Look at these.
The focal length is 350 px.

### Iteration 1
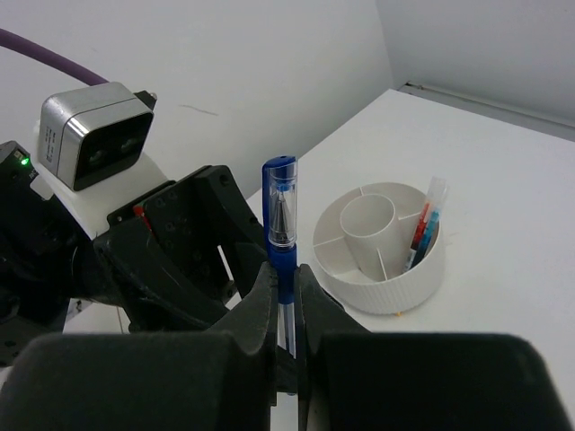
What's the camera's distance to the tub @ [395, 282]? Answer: 14.0 inches

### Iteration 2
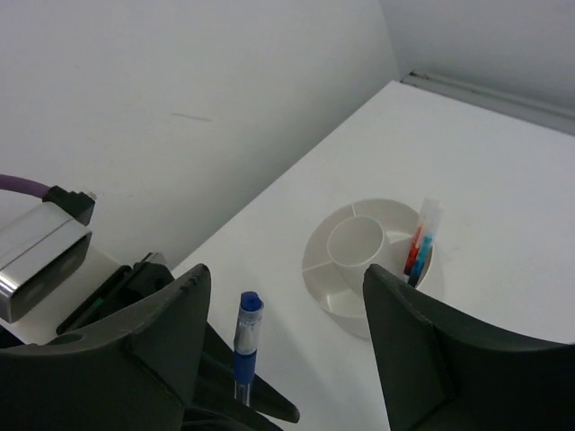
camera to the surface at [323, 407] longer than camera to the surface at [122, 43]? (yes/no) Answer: no

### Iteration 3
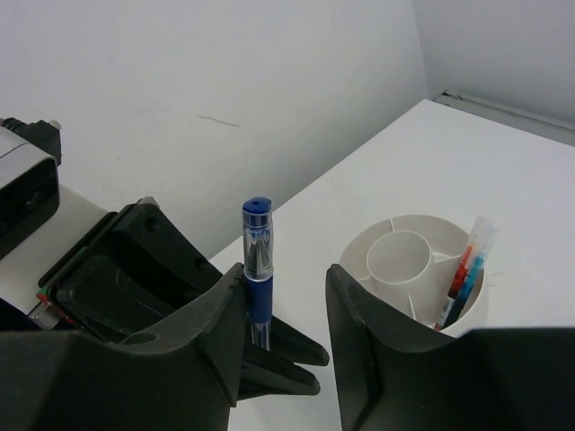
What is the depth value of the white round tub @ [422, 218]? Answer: 15.2 inches

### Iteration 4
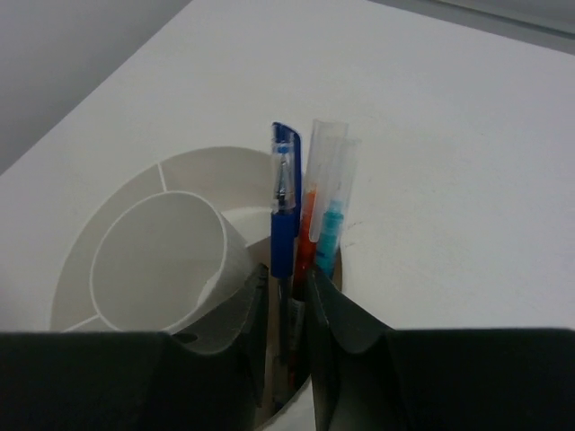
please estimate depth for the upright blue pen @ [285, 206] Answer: 5.9 inches
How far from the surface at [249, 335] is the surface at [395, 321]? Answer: 6.6 inches
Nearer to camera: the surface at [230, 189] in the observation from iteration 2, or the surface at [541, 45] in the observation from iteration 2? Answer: the surface at [541, 45] in the observation from iteration 2
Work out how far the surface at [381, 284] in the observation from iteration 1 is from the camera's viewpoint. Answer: 14.0 inches

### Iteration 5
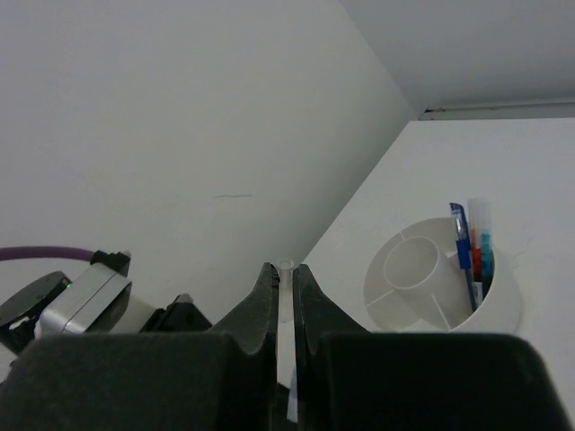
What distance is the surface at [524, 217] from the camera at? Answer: 17.1 inches

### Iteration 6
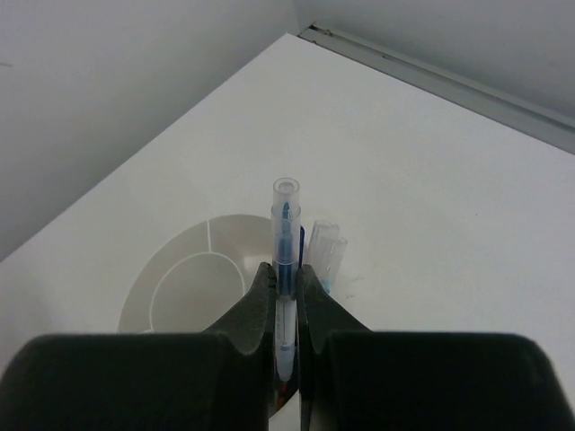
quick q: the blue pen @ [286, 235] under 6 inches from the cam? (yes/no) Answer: yes
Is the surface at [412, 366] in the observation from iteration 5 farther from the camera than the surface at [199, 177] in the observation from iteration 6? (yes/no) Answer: no
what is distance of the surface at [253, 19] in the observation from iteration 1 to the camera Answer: 24.6 inches
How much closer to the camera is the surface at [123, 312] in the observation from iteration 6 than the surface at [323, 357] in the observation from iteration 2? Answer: 7.1 inches
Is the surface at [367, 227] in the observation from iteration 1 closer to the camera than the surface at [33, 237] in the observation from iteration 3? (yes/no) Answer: no
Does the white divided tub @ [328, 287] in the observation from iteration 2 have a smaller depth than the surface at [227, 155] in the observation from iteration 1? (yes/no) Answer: yes
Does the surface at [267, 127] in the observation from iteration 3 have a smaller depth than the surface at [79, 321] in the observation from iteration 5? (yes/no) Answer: no
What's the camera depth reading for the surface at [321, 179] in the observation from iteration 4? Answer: 5.7 inches
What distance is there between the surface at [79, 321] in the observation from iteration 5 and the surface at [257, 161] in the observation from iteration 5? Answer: 21.8 inches
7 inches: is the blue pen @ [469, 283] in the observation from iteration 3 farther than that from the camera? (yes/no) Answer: yes
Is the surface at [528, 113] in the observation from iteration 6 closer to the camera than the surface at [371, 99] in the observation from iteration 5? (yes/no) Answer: yes
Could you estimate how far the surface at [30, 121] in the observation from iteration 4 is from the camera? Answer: 17.5 inches
